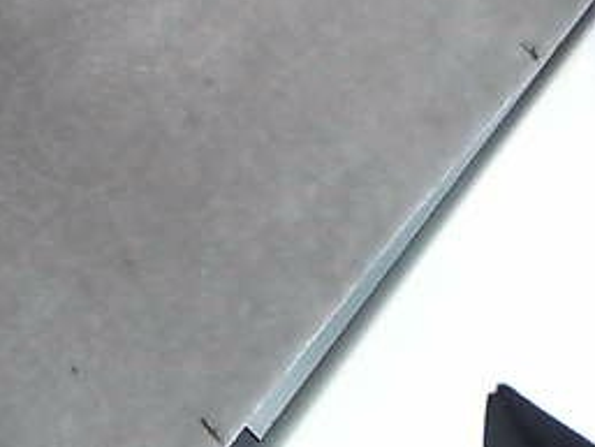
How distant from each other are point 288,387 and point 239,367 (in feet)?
0.064

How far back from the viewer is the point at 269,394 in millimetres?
334

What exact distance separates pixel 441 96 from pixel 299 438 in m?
0.149

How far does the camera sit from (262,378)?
33.4 centimetres

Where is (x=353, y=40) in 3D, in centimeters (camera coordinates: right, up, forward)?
(2.1, 6.9, 39.7)

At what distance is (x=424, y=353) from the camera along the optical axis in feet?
1.213

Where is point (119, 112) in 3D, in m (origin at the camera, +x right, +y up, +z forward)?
(-0.058, 0.036, 0.337)

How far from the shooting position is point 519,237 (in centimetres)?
40.8

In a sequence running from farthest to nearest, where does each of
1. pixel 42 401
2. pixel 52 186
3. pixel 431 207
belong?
pixel 431 207 → pixel 52 186 → pixel 42 401

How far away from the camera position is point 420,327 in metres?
0.372

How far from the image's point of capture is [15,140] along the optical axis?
0.316 m

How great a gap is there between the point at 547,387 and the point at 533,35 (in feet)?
0.488

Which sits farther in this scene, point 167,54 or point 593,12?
point 593,12

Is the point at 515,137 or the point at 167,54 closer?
the point at 167,54

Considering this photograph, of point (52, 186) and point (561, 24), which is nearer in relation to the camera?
point (52, 186)

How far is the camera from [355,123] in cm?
38.5

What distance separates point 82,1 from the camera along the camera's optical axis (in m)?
0.342

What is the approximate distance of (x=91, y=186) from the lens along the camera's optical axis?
32.4 cm

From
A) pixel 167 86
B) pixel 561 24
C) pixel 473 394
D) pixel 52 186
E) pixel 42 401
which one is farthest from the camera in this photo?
pixel 561 24

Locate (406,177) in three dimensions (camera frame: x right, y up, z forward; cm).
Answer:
(4.0, 1.7, 38.9)

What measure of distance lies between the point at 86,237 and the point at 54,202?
0.015 metres

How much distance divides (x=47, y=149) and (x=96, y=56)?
0.127ft

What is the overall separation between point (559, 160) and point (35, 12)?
0.714 ft
